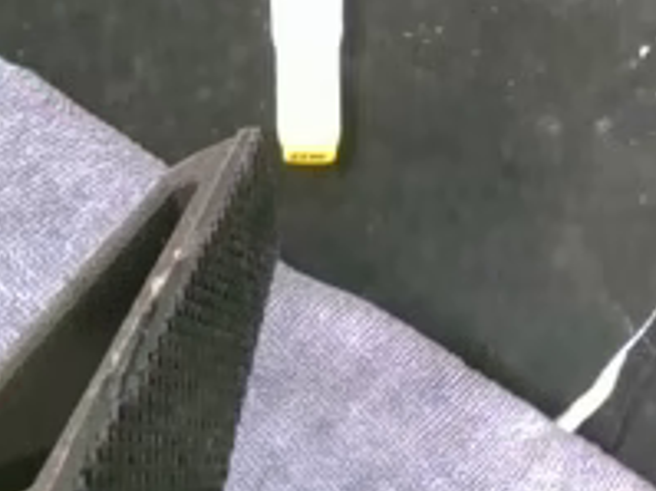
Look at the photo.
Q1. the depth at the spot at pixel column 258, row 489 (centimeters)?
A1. The depth is 21.9 centimeters.

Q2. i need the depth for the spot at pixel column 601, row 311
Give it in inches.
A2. Around 10.2 inches.

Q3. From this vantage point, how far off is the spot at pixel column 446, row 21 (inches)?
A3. Maybe 10.7 inches.

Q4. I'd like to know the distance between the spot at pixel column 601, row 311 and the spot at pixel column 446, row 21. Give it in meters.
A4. Roughly 0.084 meters in a straight line.

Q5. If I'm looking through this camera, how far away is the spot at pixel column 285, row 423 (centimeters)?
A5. The camera is 22.1 centimeters from the spot at pixel column 285, row 423.

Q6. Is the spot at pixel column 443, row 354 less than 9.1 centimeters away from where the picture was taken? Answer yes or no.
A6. No

